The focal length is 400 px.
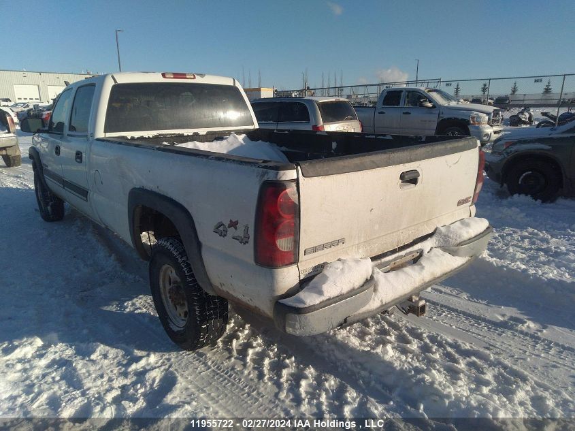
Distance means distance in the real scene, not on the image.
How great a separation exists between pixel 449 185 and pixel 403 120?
1066cm

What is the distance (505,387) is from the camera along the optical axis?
254 cm

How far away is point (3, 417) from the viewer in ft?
7.58

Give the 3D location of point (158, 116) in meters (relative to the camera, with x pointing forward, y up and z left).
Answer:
(4.34, 1.08, 1.41)

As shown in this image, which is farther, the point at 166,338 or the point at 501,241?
the point at 501,241

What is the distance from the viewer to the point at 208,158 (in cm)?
242

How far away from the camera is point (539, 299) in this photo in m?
3.72

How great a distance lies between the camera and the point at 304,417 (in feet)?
7.66

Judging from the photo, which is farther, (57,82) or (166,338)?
(57,82)

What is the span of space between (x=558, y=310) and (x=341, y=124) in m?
6.51

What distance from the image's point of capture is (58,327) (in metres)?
3.27

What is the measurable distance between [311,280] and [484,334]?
179 centimetres

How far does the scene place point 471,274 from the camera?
424 centimetres

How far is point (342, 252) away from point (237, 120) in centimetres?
313

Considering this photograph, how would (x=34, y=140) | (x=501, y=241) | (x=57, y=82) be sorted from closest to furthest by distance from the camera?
(x=501, y=241) → (x=34, y=140) → (x=57, y=82)

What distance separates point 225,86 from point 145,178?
7.92 feet

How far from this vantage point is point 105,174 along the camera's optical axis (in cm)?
363

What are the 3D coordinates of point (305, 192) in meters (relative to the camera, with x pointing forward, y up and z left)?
(2.11, 0.12, -0.10)

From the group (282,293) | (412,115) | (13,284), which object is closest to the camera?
(282,293)

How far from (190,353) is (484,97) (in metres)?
22.9

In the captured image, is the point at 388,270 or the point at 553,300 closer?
the point at 388,270

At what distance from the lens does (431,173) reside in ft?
9.21

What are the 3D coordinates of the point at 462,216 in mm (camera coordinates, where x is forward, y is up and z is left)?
(3293, -6, -1447)
